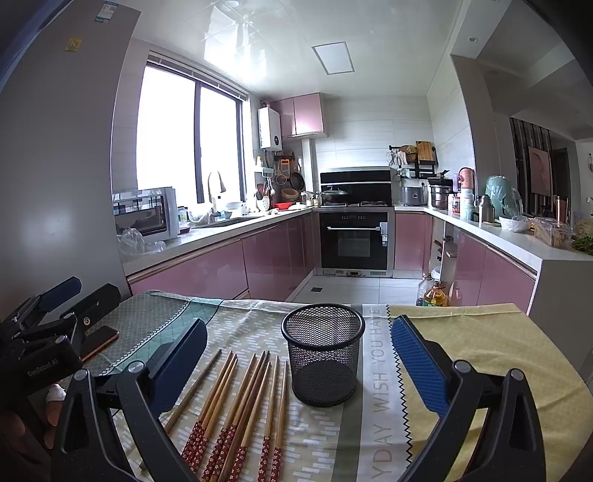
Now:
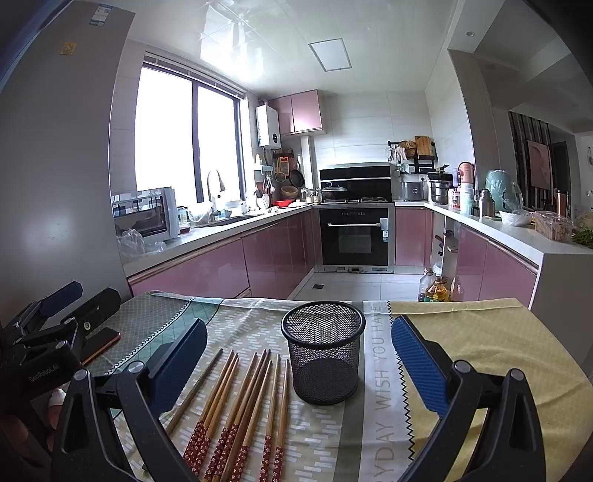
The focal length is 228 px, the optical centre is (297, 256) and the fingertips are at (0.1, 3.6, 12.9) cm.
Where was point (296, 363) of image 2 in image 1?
[296, 365]
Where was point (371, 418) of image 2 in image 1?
[369, 420]
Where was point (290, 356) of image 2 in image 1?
[290, 358]
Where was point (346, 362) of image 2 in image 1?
[345, 364]
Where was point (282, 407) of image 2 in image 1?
[281, 408]
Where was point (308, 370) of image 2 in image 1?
[307, 372]
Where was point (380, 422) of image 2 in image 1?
[378, 424]
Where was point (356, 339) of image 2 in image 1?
[355, 341]
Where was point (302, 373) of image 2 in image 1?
[302, 375]
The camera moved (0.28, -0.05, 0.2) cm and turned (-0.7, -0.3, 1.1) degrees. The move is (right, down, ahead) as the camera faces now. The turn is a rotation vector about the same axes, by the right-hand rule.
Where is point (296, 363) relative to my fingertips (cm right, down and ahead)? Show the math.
In image 1: (296, 365)
Lens distortion: small
Without the rotation = (296, 365) rotated by (0.7, 0.3, -1.1) degrees = (299, 362)
Disparity in x = 299 - 296 = 3 px, too small to triangulate
Depth by eye ≈ 22.3 cm
Right of the camera ≈ -0.1 cm
Down from the camera ≈ 11.3 cm
From the fingertips = (right, down, depth) - fingertips = (-0.1, 11.3, 22.3) - (0.1, 3.6, 12.9) = (-0.2, 7.7, 9.4) cm
Between the fingers? no
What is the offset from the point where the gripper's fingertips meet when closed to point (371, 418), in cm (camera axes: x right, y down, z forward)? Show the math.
In image 1: (369, 420)
Lens distortion: too large to triangulate
Depth by eye ≈ 19.1 cm
Right of the camera ≈ 7.9 cm
Down from the camera ≈ 17.5 cm
From the fingertips = (right, down, depth) - fingertips = (7.9, 17.5, 19.1) - (0.1, 3.6, 12.9) = (7.8, 13.9, 6.2) cm
Between the fingers? no
